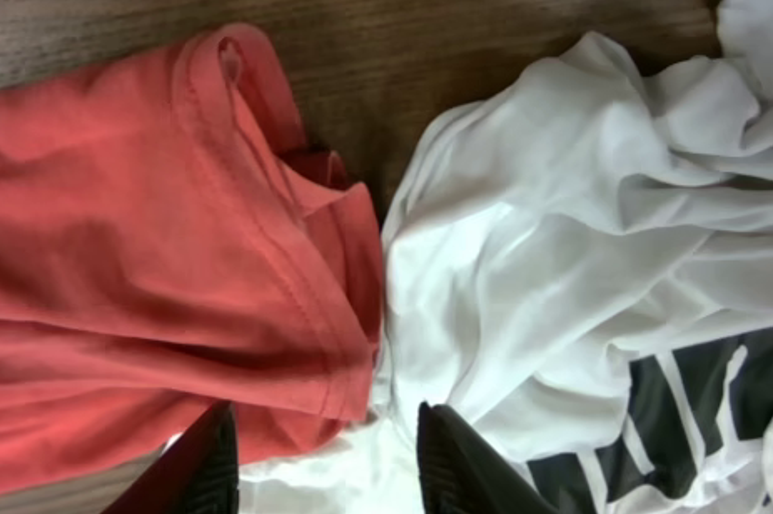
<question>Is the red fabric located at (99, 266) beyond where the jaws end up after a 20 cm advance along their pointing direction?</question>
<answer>no</answer>
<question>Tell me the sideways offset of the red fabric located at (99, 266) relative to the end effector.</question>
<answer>I'd say 2.9 in to the left.</answer>
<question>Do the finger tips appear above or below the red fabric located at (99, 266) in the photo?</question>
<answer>The finger tips appear below the red fabric located at (99, 266) in the photo.</answer>
